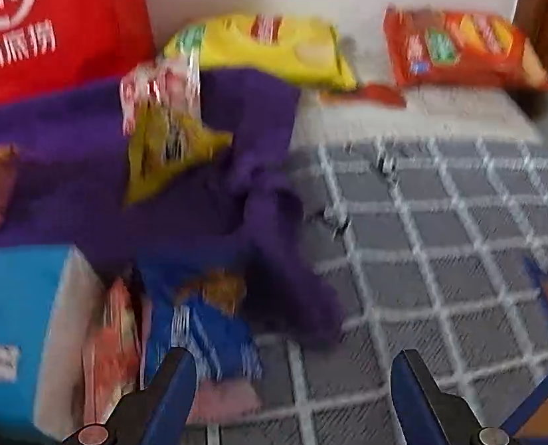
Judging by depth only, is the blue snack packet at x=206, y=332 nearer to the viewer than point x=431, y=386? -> nope
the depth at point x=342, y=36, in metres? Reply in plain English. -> Point x=342, y=36 appears at a camera distance of 0.451m.
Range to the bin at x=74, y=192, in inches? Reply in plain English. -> The z-distance from the camera to the bin at x=74, y=192 is 10.9in.
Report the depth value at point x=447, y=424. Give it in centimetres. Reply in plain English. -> Along the camera's viewing axis, point x=447, y=424 is 7.6cm out.
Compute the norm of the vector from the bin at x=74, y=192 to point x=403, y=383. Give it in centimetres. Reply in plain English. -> The bin at x=74, y=192 and point x=403, y=383 are 26.3cm apart.
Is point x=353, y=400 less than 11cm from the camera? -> nope
